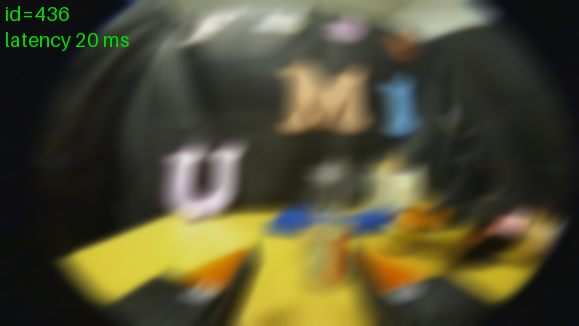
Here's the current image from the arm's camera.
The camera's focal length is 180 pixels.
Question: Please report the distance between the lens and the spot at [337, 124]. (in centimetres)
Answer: ~66.5 cm

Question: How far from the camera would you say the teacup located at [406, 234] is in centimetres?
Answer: ~24.7 cm

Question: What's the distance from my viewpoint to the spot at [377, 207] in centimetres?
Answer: ~54.4 cm

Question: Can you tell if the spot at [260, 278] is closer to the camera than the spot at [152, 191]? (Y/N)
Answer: Y

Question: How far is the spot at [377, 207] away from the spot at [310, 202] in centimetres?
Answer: ~25.1 cm

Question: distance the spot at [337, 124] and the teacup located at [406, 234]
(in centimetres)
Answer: ~52.2 cm

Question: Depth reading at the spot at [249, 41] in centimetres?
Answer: ~63.1 cm

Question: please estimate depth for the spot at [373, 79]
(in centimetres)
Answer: ~67.3 cm

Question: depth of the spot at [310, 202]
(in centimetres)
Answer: ~67.1 cm

